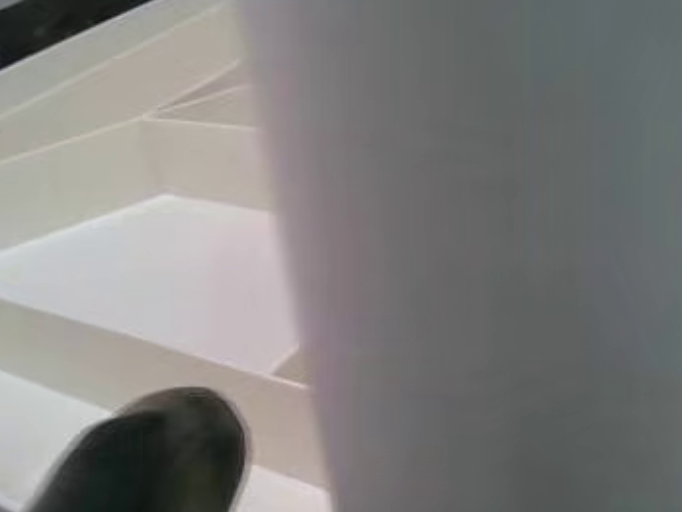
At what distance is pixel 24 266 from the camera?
0.29 metres

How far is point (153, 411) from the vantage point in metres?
0.08

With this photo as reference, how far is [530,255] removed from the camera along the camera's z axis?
5.3 cm

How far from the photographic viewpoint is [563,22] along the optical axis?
50 mm

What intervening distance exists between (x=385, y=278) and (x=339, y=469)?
0.02m

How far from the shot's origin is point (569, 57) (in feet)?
0.17

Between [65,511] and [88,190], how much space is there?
0.27 metres

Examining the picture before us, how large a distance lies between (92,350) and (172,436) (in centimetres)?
13.4

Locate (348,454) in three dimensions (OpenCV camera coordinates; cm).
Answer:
(0.1, 1.7, 6.4)

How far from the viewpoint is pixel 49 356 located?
215 millimetres

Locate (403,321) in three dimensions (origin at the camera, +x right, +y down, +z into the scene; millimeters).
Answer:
(5, 5, 56)

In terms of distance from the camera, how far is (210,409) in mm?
87

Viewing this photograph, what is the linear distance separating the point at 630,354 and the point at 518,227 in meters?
0.01

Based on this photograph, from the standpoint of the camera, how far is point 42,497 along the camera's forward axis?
70 millimetres

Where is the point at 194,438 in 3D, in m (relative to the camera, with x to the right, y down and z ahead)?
(-0.015, 0.018, 0.078)

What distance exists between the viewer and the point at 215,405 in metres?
0.09

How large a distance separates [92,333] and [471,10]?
0.558ft
